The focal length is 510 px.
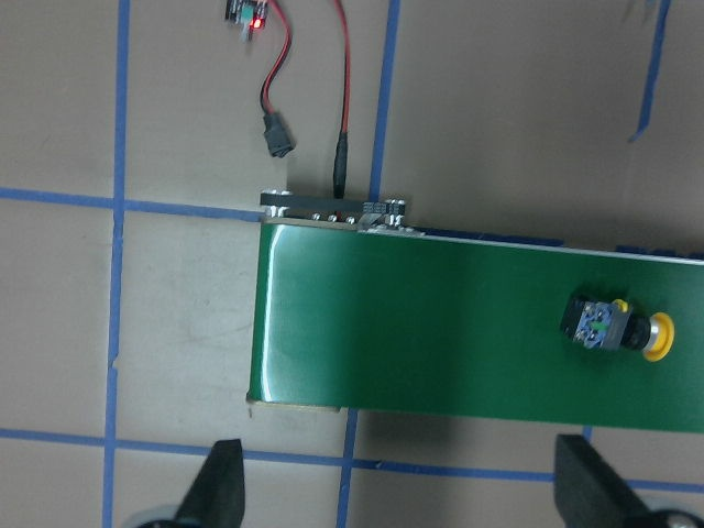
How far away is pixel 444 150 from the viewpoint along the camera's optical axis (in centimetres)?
47.9

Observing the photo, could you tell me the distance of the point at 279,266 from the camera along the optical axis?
421mm

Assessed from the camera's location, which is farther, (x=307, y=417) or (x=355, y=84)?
(x=307, y=417)

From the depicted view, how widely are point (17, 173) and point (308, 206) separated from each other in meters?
0.286

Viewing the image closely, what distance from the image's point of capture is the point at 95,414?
0.511 meters

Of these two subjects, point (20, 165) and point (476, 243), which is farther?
point (20, 165)

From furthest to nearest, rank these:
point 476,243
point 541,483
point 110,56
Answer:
point 541,483 → point 110,56 → point 476,243

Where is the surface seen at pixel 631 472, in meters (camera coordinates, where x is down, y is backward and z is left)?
(0.215, -0.529, -0.288)

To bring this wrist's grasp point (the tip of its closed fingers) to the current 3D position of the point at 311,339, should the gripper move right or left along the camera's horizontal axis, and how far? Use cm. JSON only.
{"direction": "left", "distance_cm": 4.9}

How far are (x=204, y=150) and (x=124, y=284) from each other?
0.151m

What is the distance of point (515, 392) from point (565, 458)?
1.049 feet

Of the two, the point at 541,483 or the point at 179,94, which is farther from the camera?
the point at 541,483

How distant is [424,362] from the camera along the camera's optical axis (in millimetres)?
434

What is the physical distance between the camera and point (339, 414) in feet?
1.690

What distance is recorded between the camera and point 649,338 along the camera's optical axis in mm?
420

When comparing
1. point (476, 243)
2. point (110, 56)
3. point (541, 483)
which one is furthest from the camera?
point (541, 483)

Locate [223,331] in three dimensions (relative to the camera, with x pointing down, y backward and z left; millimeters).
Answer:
(64, -501, 129)

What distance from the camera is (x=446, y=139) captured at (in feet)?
1.569

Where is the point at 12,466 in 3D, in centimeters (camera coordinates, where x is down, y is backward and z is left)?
(20.5, -51.8, 35.0)

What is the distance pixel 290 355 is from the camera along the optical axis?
431 mm

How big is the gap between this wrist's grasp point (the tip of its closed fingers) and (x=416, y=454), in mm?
391

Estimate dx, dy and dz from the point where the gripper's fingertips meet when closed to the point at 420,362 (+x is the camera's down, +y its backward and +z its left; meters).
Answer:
(0.025, -0.274, -0.044)

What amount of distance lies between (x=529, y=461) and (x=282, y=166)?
388 millimetres

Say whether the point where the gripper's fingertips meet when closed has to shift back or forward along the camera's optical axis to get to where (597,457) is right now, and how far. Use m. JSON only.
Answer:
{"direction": "back", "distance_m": 0.031}

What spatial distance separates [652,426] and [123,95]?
0.560 meters

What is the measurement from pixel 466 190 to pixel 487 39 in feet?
0.453

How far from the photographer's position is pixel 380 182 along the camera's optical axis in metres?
0.482
